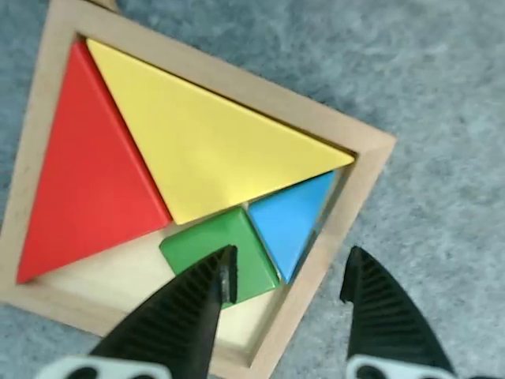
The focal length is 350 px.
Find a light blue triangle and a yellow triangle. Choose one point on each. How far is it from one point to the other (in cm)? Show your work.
Light blue triangle: pixel (285, 216), depth ≈ 13.0 cm
Yellow triangle: pixel (215, 154), depth ≈ 12.4 cm
Offset in the image plane ≈ 3.3 cm
Depth offset = 13.0 − 12.4 = 0.6 cm
Total distance = √(offset in the image plane² + depth offset²) = √(3.3² + 0.6²) = 3.4 cm
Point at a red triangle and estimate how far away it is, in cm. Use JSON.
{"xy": [99, 200], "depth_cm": 13.0}
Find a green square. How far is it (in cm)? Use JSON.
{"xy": [185, 248], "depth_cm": 13.3}
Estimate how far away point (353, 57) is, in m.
0.122
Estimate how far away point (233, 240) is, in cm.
13.2
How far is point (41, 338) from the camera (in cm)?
15.9
